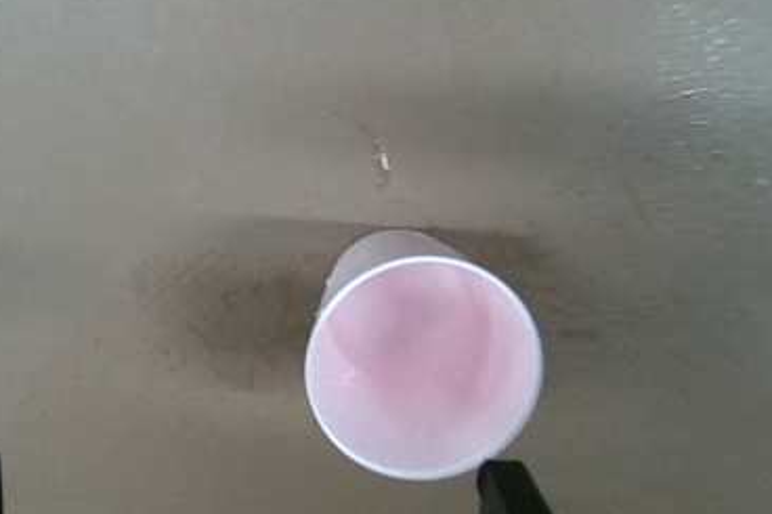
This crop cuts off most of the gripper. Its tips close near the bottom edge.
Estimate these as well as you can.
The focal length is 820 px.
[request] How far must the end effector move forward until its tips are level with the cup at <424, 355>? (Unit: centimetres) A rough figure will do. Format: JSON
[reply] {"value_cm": 17}
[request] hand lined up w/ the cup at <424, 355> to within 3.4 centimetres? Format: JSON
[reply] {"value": false}
